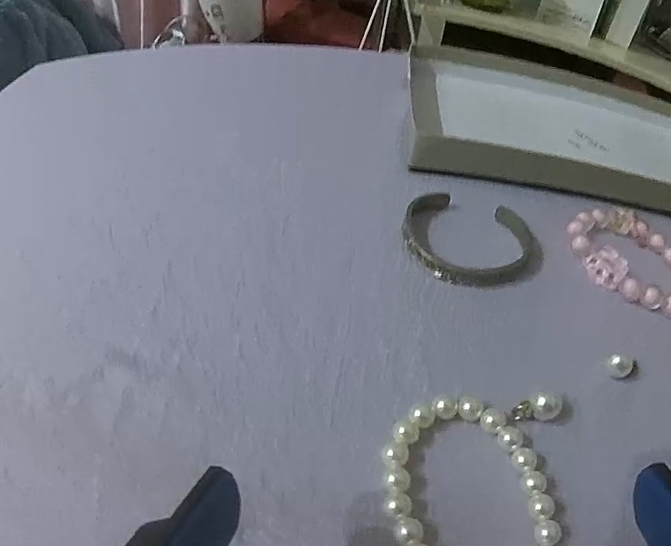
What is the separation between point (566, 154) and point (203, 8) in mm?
563

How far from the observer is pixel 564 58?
75.1 centimetres

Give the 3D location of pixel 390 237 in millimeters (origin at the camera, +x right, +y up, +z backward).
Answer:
(27, 18, -244)

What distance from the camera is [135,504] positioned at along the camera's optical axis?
144 millimetres

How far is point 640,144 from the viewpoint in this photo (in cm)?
35.9

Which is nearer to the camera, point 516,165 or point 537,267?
point 537,267

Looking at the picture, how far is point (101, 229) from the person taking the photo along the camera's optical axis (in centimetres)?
24.9

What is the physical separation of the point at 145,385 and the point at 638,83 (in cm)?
88.0

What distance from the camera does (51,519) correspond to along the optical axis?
0.137 meters

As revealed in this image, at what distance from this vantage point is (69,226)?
0.252 metres

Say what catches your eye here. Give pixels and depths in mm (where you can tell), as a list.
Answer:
- white pearl bracelet (393, 477)
- grey tray (564, 173): 272 mm

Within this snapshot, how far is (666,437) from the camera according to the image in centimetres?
15.9

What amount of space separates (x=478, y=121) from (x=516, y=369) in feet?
0.754

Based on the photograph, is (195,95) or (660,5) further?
(660,5)

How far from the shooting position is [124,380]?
0.181 metres

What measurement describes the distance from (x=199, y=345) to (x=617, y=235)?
0.795ft

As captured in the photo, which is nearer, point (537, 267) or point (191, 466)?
point (191, 466)

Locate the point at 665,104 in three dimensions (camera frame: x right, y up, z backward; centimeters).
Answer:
(32.9, 19.3, -39.4)
